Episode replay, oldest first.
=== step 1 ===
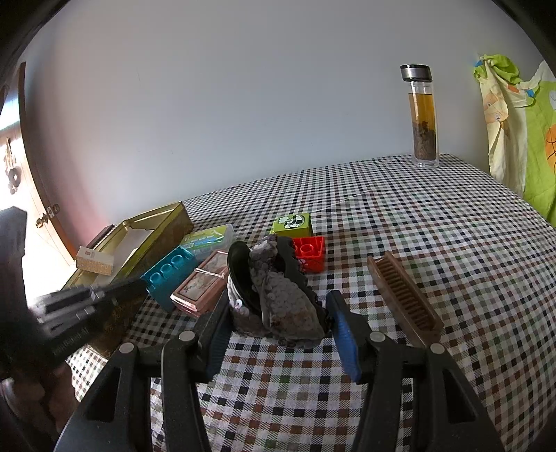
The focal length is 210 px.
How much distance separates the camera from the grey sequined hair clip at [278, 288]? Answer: About 10.0cm
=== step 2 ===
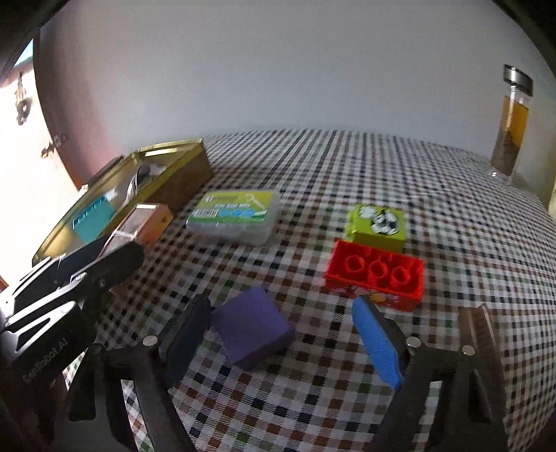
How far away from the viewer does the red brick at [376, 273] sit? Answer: About 12.7cm
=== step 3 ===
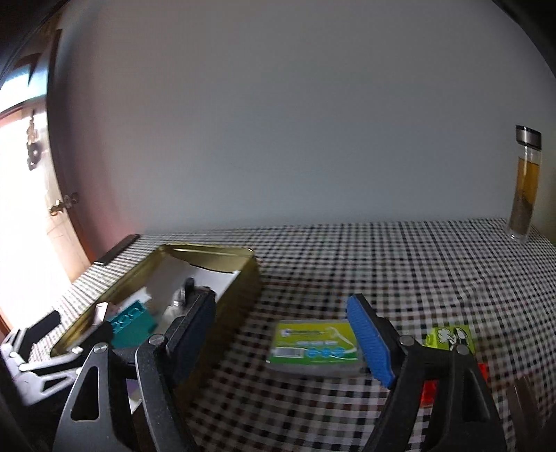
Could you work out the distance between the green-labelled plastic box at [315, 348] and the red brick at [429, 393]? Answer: About 10.3cm
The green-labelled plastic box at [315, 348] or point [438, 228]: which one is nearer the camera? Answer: The green-labelled plastic box at [315, 348]
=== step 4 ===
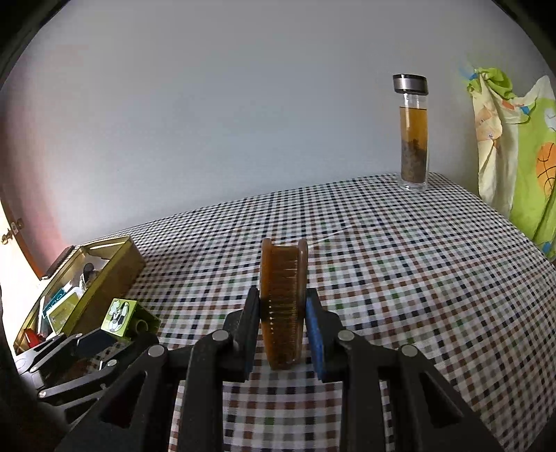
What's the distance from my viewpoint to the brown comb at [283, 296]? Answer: About 10.9cm
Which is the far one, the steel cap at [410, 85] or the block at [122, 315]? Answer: The steel cap
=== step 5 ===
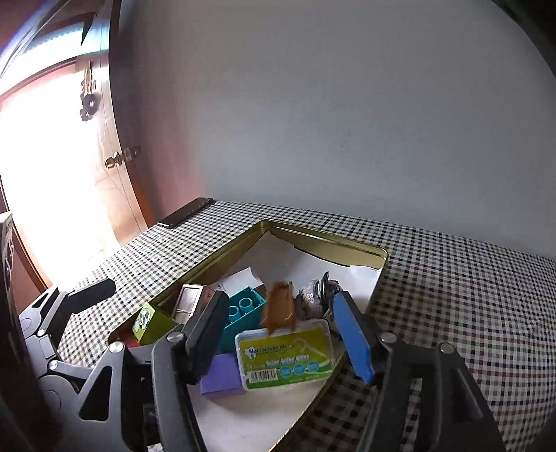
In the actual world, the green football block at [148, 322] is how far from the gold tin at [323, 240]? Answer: About 22.3cm
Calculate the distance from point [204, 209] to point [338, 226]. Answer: About 34.1cm
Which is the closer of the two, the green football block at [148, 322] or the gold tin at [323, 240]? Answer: The green football block
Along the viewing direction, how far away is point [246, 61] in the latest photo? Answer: About 33.2cm
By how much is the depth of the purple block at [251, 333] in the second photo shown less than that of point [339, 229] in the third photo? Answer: 26.7cm
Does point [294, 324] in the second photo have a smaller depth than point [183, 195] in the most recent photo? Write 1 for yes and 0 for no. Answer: 1
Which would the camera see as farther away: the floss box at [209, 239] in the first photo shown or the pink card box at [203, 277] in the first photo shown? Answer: The floss box
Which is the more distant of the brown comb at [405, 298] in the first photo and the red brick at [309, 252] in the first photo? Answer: The red brick
